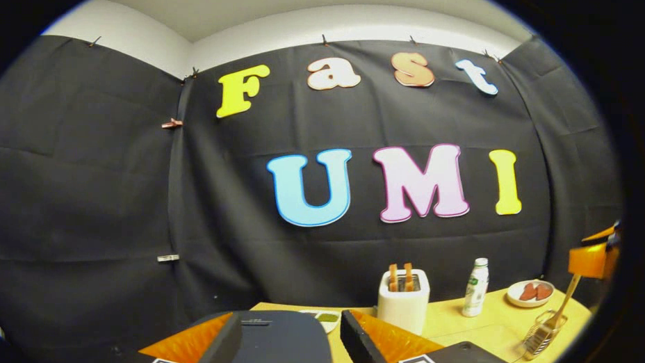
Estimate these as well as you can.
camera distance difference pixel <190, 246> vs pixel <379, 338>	761 mm.
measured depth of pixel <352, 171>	841 mm.
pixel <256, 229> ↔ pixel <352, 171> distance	462 mm.
